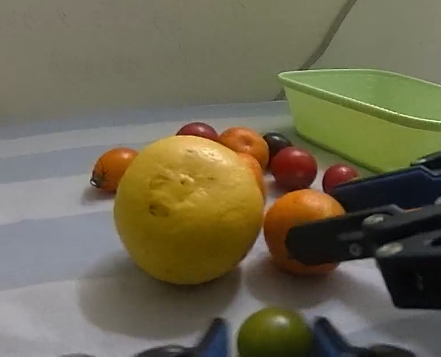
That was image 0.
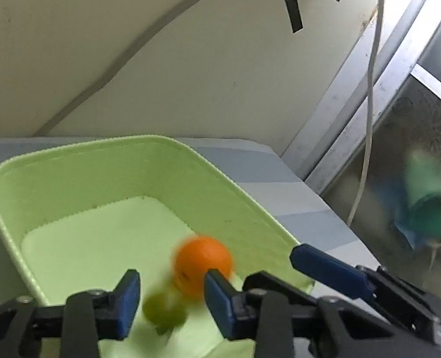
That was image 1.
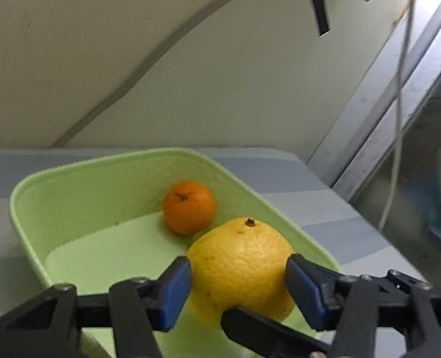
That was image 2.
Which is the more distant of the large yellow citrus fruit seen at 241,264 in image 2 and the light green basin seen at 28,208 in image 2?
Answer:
The light green basin.
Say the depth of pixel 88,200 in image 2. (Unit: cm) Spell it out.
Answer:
Twenty-two centimetres.
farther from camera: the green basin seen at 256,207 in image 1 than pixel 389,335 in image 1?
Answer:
Yes.
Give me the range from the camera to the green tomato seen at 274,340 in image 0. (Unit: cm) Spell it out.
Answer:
Thirteen centimetres.
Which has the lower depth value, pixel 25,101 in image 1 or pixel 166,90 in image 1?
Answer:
Pixel 25,101 in image 1.
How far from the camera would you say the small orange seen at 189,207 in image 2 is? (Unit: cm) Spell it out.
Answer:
Twenty-five centimetres.
